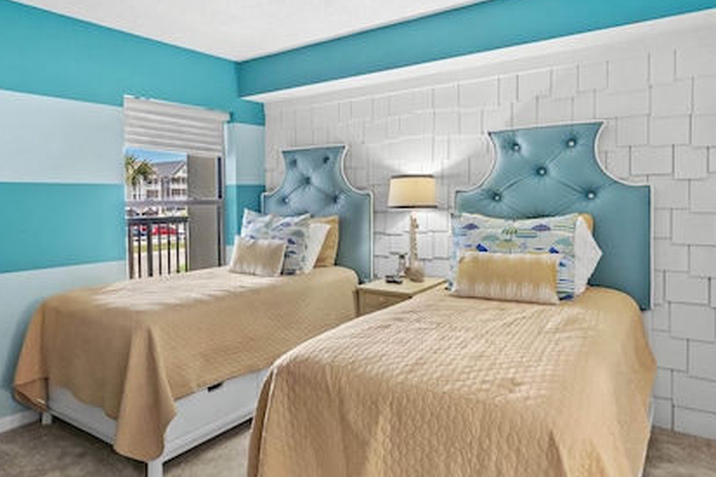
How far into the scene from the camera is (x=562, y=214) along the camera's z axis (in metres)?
3.15

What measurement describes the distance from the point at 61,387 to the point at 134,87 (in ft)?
6.44

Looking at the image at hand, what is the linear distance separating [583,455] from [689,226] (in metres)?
1.97

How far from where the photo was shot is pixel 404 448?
1542mm

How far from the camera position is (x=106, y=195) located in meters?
3.29

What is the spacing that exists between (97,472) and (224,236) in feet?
7.35

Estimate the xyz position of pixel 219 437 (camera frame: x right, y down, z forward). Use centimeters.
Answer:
(-73, 104, 277)

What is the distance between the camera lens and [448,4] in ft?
10.3

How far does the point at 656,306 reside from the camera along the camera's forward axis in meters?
3.02

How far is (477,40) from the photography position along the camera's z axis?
319cm

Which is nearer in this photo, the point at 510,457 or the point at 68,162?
the point at 510,457

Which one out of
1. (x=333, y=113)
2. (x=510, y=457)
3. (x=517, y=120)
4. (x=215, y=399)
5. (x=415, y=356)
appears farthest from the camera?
(x=333, y=113)

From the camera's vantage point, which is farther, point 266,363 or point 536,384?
point 266,363

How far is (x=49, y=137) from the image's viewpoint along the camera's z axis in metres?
2.95

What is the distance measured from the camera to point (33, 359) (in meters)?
2.70

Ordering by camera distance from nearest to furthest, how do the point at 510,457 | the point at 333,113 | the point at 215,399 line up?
the point at 510,457
the point at 215,399
the point at 333,113

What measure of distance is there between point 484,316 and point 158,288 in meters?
1.74

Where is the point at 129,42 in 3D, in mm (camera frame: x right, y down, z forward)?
(-1551, -1328, 3382)

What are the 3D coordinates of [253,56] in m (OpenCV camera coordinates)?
(-0.83, -1.44, 4.07)

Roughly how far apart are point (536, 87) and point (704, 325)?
5.01 feet

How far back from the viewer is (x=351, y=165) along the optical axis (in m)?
3.98

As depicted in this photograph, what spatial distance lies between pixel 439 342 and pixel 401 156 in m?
2.06
